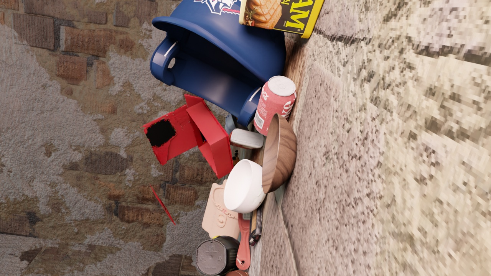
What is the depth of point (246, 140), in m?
0.910
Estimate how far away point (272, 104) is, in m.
0.538
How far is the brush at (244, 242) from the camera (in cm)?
78.7
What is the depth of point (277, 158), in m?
0.499
